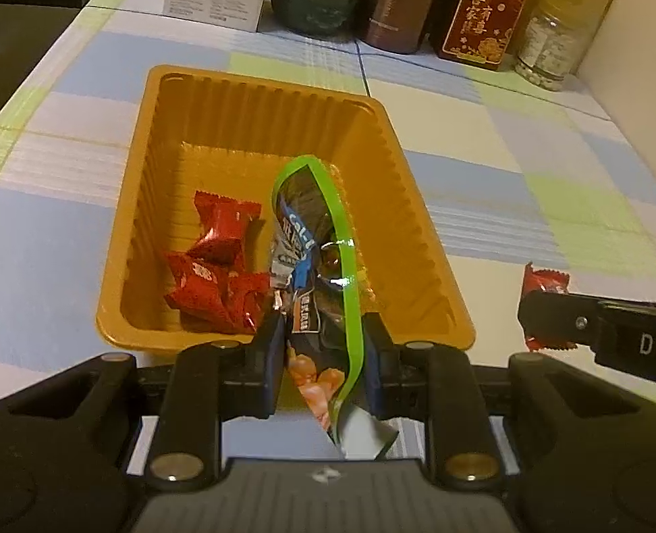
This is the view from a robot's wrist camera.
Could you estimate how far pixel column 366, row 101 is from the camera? About 44.3 centimetres from the camera.
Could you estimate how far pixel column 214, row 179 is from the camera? About 41.3 centimetres from the camera.
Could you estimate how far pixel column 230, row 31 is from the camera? About 59.5 centimetres from the camera.
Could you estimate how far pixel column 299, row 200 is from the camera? About 16.6 centimetres from the camera.
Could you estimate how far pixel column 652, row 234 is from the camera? About 54.2 centimetres from the camera.
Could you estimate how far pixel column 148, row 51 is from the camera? About 52.0 centimetres from the camera.
